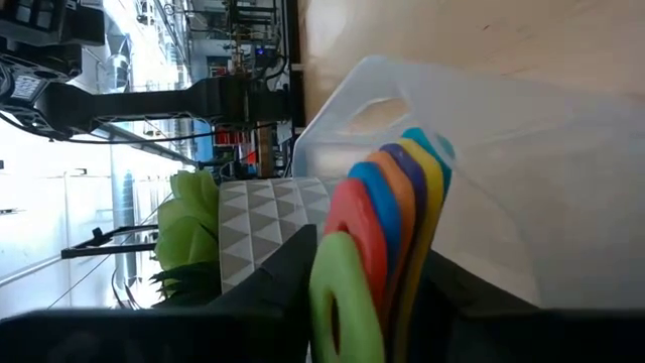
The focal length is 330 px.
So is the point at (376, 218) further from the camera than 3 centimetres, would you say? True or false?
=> True.
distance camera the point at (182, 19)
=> 427.6 centimetres or so.
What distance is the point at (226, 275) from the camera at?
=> Close to 18.1 centimetres.
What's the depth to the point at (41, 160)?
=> 298.1 centimetres, roughly.
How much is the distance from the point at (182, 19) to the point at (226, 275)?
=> About 498.0 centimetres, straight-line.
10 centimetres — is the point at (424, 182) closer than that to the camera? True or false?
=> True.
